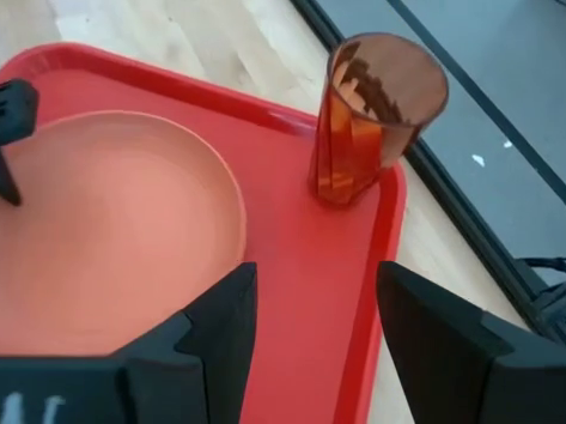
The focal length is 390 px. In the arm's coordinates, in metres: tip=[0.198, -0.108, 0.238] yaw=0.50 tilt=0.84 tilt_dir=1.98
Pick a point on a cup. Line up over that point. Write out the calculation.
Cup: pixel (387, 90)
Going straight down, the gripper lands at: (262, 364)
Error right in the image ≈ 0.094 m
Error up in the image ≈ 0.206 m
Image right, in the arm's axes = (cos(yaw), sin(yaw)) = (cos(0.50), sin(0.50)) = (0.878, 0.479)
Image up, in the arm's axes = (-sin(yaw), cos(yaw)) = (-0.479, 0.878)
Move = error right · image right + error up · image up = 0.094 · (0.878, 0.479) + 0.206 · (-0.479, 0.878) = (-0.016, 0.226) m
New position = tip + move = (0.198, -0.108) + (-0.016, 0.226) = (0.182, 0.118) m
Distance to move = √((-0.016)² + 0.226²) = 0.227 m
Lined up to begin with (within 0.02 m)? 0.227 ≥ 0.02, so no
